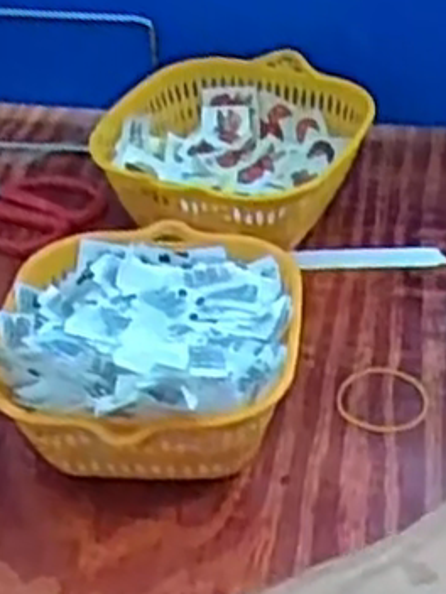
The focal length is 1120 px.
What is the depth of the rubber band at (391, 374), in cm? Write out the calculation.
Opposite edges: (334, 400), (430, 400)
Real span: about 4.7 cm
Span in the image = 430 - 334 = 96 px
Distance from the camera = focal length * real span / span in the image = 1120 * 4.7 / 96 = 54.8 cm
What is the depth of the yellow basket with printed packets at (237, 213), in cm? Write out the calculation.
Opposite edges: (89, 136), (367, 134)
Real span: about 16.6 cm
Span in the image = sqrt((367 - 89)^2 + (136 - 134)^2) = 278 px
Distance from the camera = focal length * real span / span in the image = 1120 * 16.6 / 278 = 66.9 cm
